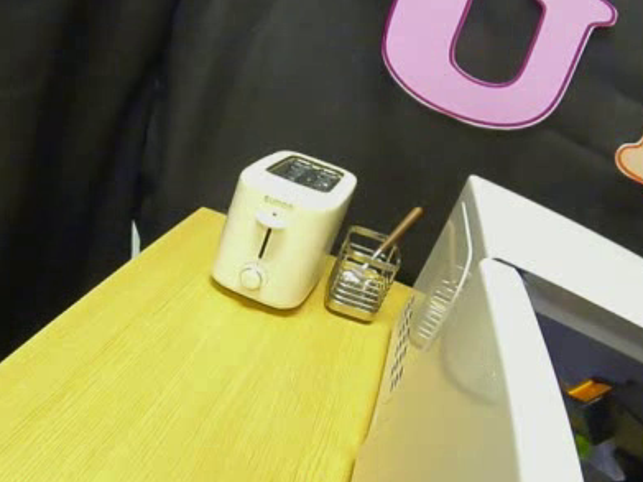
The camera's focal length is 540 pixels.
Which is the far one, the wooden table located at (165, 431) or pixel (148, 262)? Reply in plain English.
Probably pixel (148, 262).
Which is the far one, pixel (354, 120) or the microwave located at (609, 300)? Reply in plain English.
Probably pixel (354, 120).
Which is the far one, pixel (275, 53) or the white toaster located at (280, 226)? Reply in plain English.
Probably pixel (275, 53).
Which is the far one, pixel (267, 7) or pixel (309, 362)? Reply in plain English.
Probably pixel (267, 7).
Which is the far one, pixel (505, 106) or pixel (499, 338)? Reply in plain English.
Probably pixel (505, 106).
